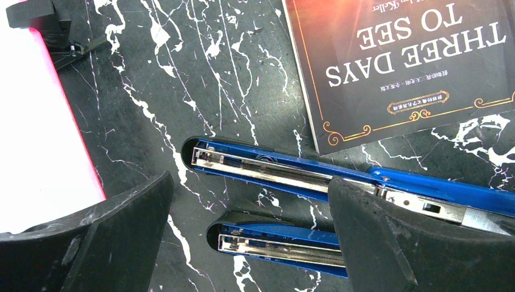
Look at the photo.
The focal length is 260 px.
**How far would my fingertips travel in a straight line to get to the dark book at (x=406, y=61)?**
Estimated at 13.1 cm.

